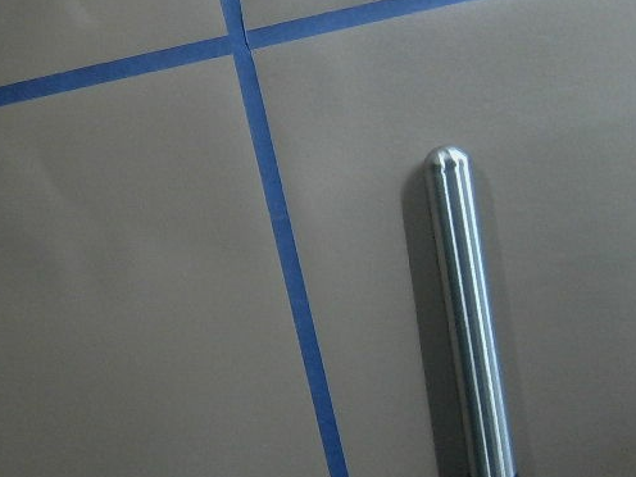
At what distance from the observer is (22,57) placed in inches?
11.77

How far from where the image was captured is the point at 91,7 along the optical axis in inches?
11.77

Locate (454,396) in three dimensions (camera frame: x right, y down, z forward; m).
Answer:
(0.075, 0.087, 0.334)

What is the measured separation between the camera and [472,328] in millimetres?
314

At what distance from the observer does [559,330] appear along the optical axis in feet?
1.095

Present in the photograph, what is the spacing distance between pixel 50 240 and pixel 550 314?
27.2 centimetres

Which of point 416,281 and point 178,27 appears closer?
point 178,27

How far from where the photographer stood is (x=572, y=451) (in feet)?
1.121

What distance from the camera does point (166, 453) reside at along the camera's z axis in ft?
1.070

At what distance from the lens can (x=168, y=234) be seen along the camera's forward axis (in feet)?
1.030

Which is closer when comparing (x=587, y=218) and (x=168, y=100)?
(x=168, y=100)

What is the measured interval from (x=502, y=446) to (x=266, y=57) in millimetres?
238

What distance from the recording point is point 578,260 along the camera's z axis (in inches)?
13.01

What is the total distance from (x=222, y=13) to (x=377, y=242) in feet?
0.476

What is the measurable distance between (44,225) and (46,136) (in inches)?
1.83

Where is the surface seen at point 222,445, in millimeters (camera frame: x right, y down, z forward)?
(-52, 113, 328)

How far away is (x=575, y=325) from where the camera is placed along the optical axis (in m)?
0.334

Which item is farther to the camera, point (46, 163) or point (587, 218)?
point (587, 218)

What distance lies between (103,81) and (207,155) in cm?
6.6

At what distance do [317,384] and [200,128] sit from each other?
0.495ft

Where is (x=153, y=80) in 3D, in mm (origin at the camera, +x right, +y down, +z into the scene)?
(-86, -82, 305)
